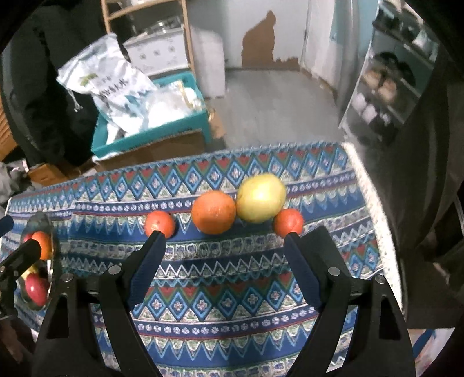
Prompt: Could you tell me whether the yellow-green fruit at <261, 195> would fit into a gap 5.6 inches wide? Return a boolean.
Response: true

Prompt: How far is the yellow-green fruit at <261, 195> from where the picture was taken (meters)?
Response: 0.239 meters

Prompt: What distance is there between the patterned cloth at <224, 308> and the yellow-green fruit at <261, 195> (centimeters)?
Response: 17.3 centimeters

